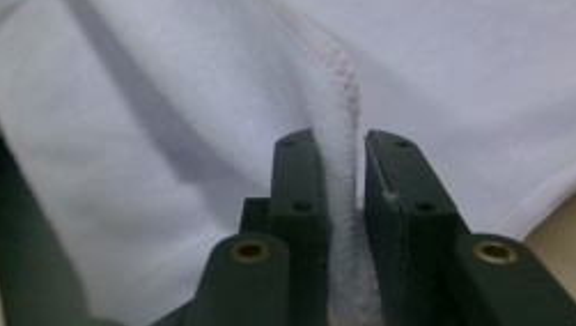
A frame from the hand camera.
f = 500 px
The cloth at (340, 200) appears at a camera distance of 3.7 inches.
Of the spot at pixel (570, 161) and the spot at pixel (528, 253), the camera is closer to the spot at pixel (528, 253).
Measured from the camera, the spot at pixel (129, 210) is 7.4 inches away.
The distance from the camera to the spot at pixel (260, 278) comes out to 2.5 inches.
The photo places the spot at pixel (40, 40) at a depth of 10.9 inches.
